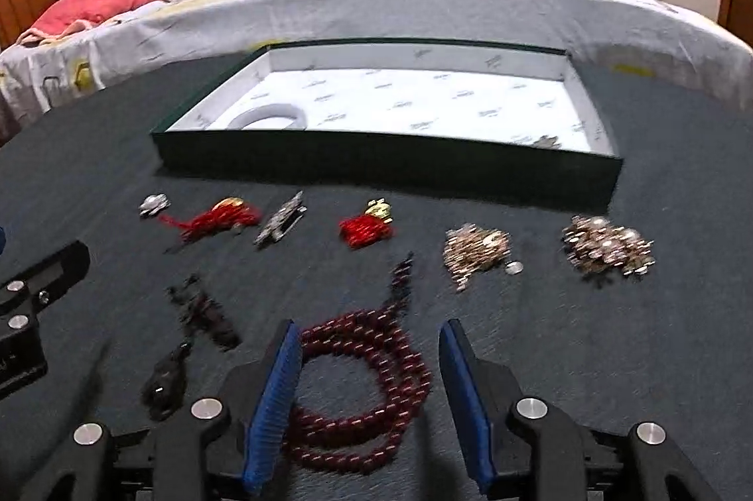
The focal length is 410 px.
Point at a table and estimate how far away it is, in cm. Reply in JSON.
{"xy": [670, 399], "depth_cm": 12.6}
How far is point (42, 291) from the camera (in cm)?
11.3
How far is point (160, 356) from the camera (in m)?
0.168
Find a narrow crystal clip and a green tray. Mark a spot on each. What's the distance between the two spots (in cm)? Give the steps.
Narrow crystal clip: pixel (280, 217), depth ≈ 22.5 cm
Green tray: pixel (385, 174), depth ≈ 24.8 cm
Gap across the image ≈ 6.5 cm
Depth gap = 24.8 - 22.5 = 2.3 cm
Straight-line distance = sqrt(gap across the image^2 + depth gap^2) = sqrt(6.5^2 + 2.3^2) = 6.9 cm
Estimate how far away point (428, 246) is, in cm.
21.0
